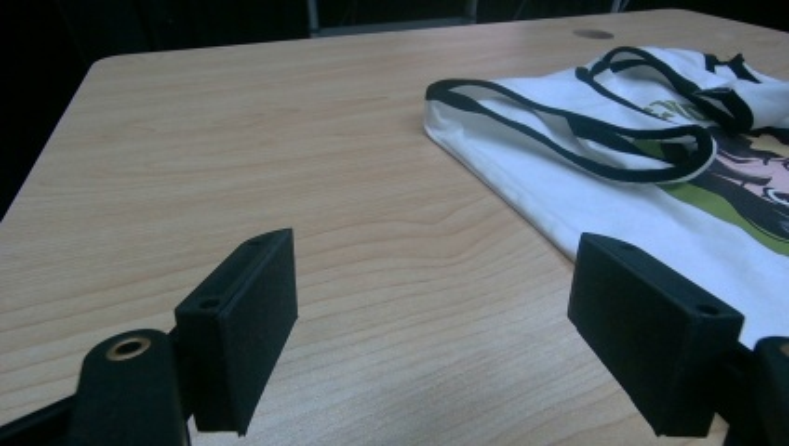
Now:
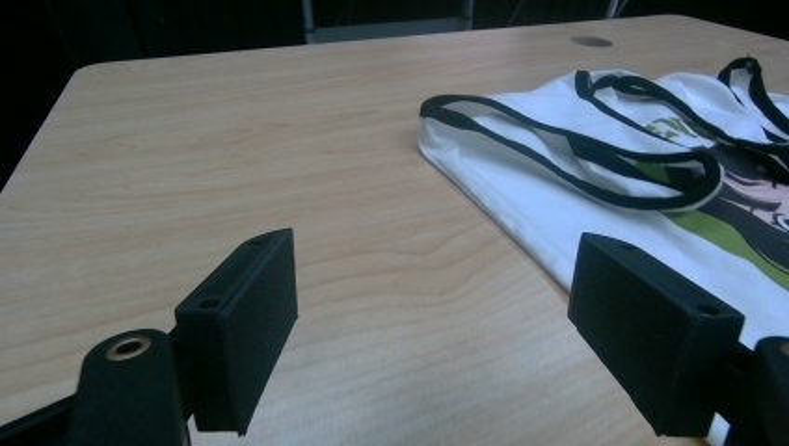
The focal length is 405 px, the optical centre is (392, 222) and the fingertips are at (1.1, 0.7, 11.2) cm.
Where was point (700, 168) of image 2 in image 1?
[693, 142]
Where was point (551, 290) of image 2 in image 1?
[552, 254]
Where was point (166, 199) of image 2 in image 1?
[186, 176]
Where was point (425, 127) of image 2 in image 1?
[430, 109]
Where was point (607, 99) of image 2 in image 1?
[607, 83]
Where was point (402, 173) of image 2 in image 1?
[409, 153]
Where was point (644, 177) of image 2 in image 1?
[640, 152]
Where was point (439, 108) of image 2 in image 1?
[445, 91]
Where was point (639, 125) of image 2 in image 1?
[637, 106]
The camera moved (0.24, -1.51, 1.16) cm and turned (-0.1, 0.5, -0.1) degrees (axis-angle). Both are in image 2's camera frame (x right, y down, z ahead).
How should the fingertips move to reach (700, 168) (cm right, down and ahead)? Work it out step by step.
In image 1: (693, 142)
Lens distortion: small
With the camera's turn undone = (693, 142) rotated by (0.1, -0.5, 0.1) degrees = (688, 142)
Shift in y = 142 - 168 = -26 px
Pixels from centre = 142 - 222 = -80 px
Depth = (focal length × move down - pixels from centre × move ahead) / shift = (405 × (-1.51) - (-80) × 1.16) / (-26) = (-611.55 - (-92.8)) / (-26) = -518.75 / (-26) = 20.0 cm
Right of the camera ≈ 15.4 cm
Down from the camera ≈ -2.7 cm
From the fingertips = (right, down, depth) - fingertips = (15.4, -2.7, 20.0) - (1.1, 0.7, 11.2) = (14.3, -3.4, 8.8) cm
Is that point where the fingertips would close? no
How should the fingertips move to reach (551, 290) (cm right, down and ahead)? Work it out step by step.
In image 1: (552, 254)
Lens distortion: small
With the camera's turn undone = (552, 254) rotated by (0.1, -0.5, 0.1) degrees = (548, 253)
Shift in y = 253 - 290 = -37 px
Pixels from centre = 253 - 222 = 31 px
Depth = (focal length × move down - pixels from centre × move ahead) / shift = (405 × (-1.51) - 31 × 1.16) / (-37) = (-611.55 - 35.96) / (-37) = -647.51 / (-37) = 17.5 cm
Right of the camera = (x - centre x) × depth / focal length = (551 - 392) × 17.5 / 405 = 6.9 cm
Down from the camera = (y - centre y) × depth / focal length = (290 - 222) × 17.5 / 405 = 2.9 cm
From the fingertips = (right, down, depth) - fingertips = (6.9, 2.9, 17.5) - (1.1, 0.7, 11.2) = (5.8, 2.2, 6.3) cm
Is that point where the fingertips would close? no
